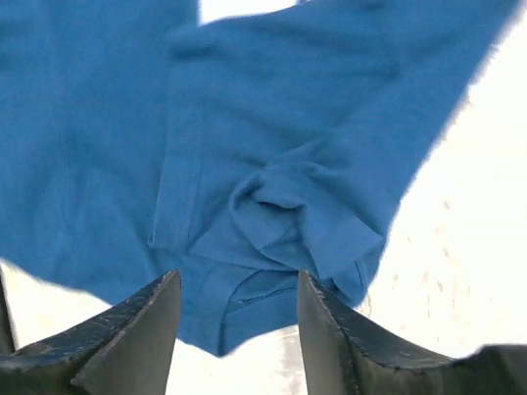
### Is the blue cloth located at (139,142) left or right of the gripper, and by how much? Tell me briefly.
Close to 0.07 metres left.

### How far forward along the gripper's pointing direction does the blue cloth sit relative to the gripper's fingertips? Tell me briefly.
Roughly 0.13 metres ahead of the tips.

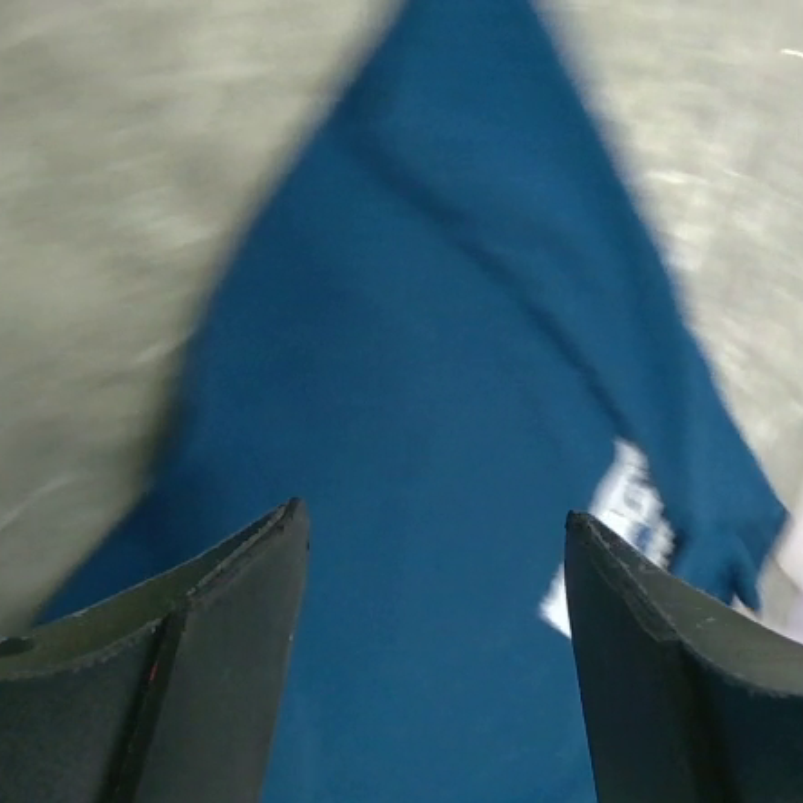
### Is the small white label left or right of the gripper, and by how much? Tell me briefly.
Close to 0.11 metres right.

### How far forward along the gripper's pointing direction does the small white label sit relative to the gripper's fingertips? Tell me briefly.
Roughly 0.17 metres ahead of the tips.

